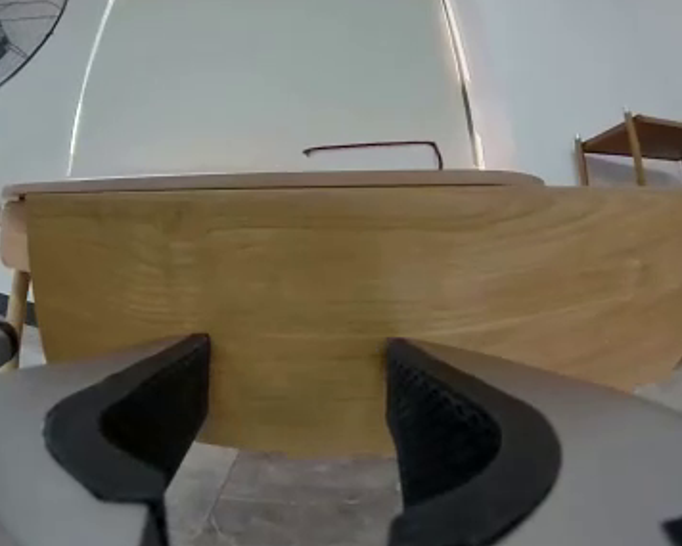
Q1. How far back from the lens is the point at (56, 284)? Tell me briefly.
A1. 9.4 cm or so.

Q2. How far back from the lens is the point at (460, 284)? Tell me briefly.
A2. 10.5 cm or so.

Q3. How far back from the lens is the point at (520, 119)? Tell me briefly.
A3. 82.7 cm or so.

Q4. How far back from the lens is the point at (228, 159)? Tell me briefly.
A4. 95.9 cm or so.

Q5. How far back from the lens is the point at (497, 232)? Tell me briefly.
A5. 10.2 cm or so.

